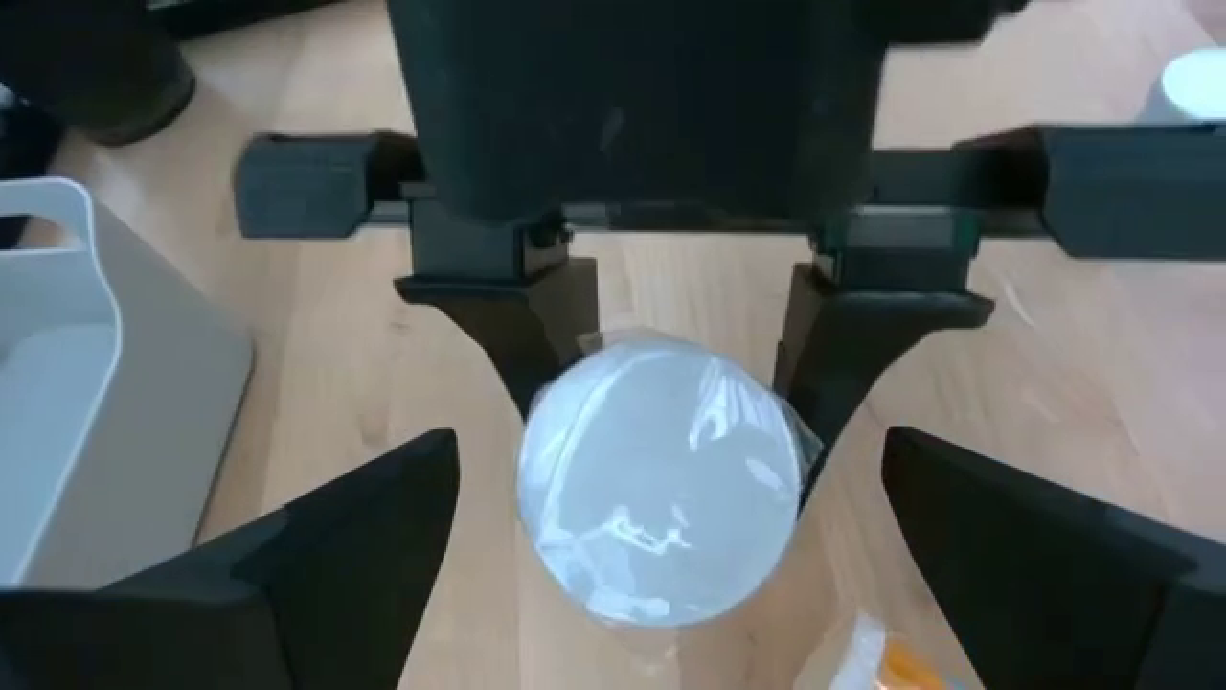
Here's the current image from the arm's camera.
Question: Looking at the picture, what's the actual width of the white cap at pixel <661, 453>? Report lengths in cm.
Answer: roughly 4.4 centimetres

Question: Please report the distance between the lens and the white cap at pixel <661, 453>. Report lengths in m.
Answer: roughly 0.098 metres

